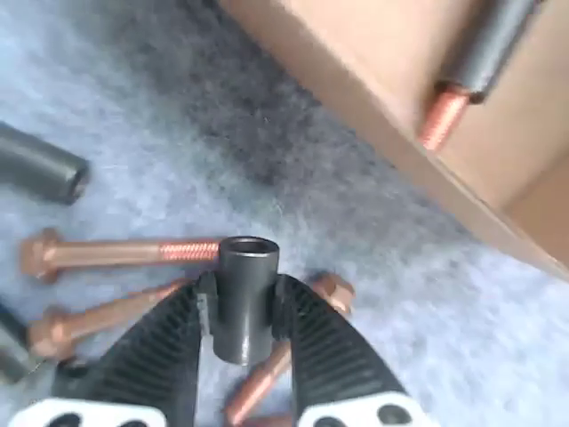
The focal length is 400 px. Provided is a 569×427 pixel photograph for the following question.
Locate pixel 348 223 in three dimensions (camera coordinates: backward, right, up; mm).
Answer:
(-154, 23, -4)

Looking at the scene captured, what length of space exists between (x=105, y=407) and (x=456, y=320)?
0.14 meters

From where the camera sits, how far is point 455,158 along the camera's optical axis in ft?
0.49

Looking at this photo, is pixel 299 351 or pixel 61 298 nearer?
pixel 299 351

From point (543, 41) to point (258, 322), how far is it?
0.14 metres

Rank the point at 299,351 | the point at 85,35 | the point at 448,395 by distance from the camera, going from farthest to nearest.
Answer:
the point at 448,395 > the point at 85,35 > the point at 299,351

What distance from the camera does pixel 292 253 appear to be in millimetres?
156

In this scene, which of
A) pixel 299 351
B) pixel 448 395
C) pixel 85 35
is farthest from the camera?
pixel 448 395

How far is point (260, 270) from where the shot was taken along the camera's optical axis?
0.378 feet

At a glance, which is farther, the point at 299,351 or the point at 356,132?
the point at 356,132

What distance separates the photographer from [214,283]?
0.392 ft

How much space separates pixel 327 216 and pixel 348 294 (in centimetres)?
3.0

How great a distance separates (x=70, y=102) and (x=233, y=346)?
0.328 feet

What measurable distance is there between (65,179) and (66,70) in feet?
0.12

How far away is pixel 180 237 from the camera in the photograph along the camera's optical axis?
0.15 m

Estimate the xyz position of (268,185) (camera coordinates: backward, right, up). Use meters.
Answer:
(-0.149, -0.008, 0.011)

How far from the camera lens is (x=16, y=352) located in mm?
145

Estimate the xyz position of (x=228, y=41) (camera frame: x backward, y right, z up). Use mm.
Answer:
(-137, -21, 58)

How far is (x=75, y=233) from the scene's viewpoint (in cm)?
15.0

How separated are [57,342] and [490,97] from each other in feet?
0.59

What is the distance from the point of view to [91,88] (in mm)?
139

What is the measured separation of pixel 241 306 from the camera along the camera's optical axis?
11.7 centimetres

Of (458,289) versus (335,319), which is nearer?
(335,319)
